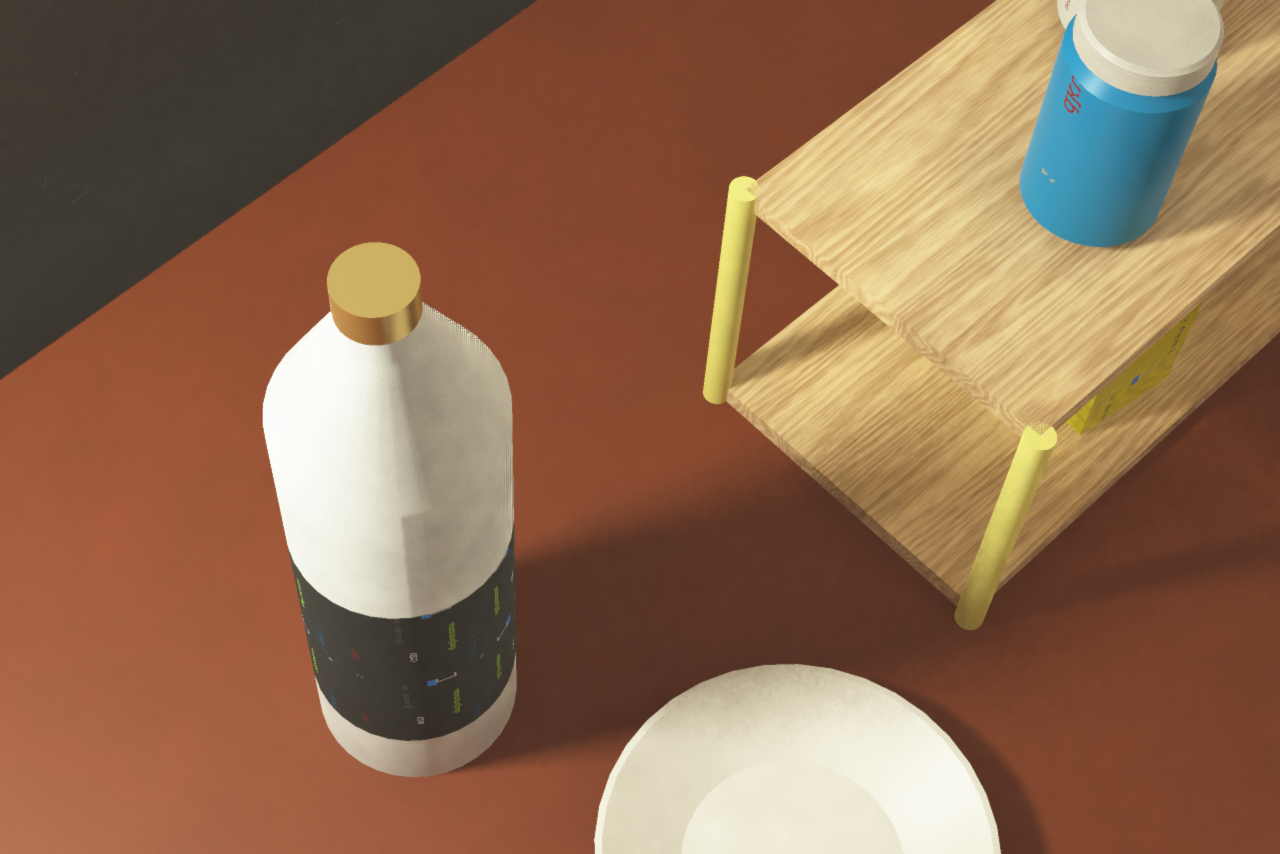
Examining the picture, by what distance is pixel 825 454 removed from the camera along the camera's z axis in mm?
1002

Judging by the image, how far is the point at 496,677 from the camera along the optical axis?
87.7cm

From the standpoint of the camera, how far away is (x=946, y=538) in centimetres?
98.0

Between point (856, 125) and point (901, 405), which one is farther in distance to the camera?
point (901, 405)

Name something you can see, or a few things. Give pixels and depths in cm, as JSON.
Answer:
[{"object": "jar", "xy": [1119, 116], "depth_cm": 80.9}]

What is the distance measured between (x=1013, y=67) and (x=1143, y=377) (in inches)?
6.76

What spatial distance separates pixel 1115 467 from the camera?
3.297 ft

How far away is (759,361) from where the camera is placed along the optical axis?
3.372ft

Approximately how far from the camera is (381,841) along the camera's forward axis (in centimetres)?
90.1

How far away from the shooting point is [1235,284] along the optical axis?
3.495 feet

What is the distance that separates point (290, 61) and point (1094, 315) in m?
0.497

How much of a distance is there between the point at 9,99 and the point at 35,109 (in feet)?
0.065

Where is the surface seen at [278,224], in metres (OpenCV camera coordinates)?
(-0.185, -0.103, 1.072)

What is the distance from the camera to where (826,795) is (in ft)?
3.009

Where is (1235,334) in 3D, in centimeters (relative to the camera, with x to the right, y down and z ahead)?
(29.8, -4.6, 104.9)

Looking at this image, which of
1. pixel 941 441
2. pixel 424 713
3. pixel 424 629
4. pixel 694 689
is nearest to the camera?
pixel 424 629

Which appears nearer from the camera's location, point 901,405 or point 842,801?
point 842,801

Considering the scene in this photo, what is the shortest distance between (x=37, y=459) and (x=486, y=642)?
0.923 feet
